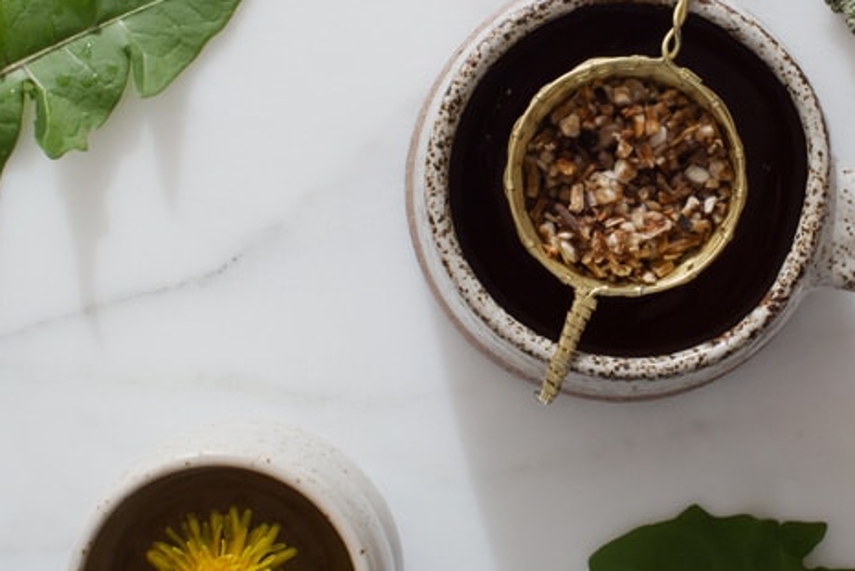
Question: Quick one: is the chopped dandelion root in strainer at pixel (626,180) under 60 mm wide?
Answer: yes

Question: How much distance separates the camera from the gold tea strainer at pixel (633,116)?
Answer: Looks like 505 mm.

